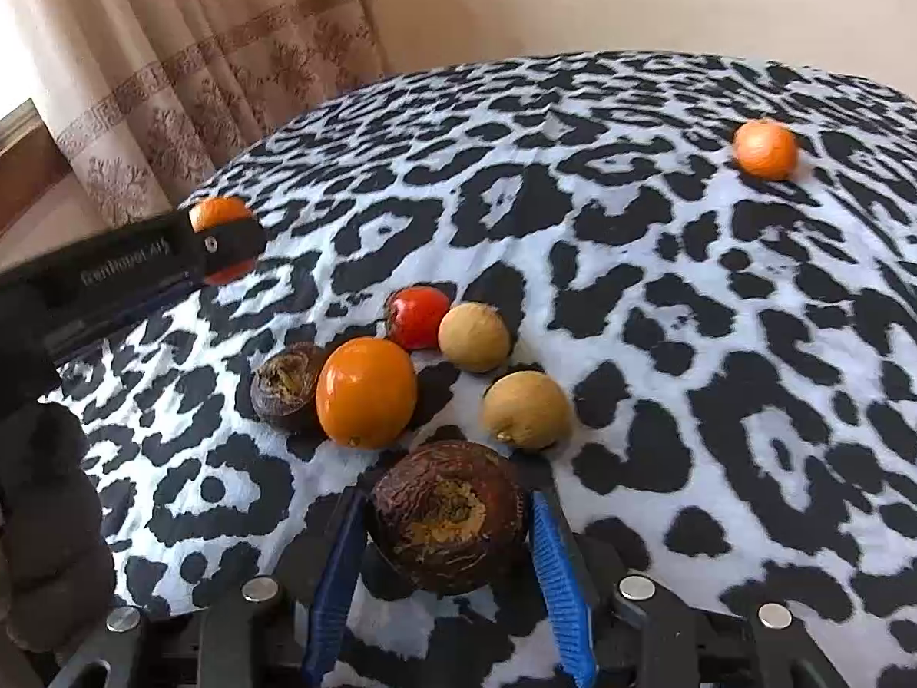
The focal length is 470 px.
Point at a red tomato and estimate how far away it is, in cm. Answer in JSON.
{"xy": [419, 317], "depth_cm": 19.1}
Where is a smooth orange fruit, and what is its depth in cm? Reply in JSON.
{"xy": [367, 392], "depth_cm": 16.0}
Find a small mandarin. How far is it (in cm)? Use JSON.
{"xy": [766, 148], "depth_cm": 18.7}
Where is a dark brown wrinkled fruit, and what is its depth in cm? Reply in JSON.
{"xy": [446, 528], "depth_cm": 10.9}
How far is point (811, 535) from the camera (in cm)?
10.9
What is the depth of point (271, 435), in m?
0.196
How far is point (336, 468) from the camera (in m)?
0.178
